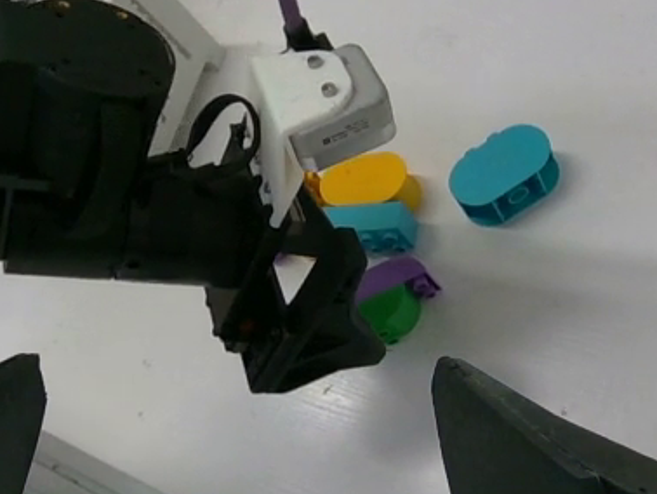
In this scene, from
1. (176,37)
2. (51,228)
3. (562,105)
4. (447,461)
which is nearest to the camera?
(447,461)

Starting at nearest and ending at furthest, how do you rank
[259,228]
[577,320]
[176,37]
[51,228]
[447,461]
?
[447,461] < [51,228] < [259,228] < [577,320] < [176,37]

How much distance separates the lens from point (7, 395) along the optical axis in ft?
0.40

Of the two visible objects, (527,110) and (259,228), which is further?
(527,110)

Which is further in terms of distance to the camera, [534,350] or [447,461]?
[534,350]

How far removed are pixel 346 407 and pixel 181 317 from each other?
165mm

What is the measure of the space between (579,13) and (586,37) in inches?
0.84

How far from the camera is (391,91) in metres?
0.52

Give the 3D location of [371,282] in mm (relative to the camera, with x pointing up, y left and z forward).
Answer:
(-23, -26, 430)

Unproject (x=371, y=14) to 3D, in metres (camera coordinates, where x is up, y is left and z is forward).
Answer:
(0.186, -0.033, 0.566)

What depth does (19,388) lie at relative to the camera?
0.13 meters

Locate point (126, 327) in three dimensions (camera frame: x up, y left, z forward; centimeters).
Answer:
(-6.8, 16.9, 55.4)

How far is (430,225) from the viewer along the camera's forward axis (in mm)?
464

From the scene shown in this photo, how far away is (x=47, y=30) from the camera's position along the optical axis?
227 mm

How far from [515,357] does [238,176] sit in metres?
0.20

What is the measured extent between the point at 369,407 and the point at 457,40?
0.27 metres

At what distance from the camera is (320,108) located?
264mm

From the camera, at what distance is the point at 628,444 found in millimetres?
359

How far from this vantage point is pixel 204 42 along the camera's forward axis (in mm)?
608

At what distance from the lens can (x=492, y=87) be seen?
0.48 metres

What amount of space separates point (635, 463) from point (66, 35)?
0.705 feet

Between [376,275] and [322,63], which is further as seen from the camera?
[376,275]

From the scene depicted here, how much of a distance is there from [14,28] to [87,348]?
394 mm
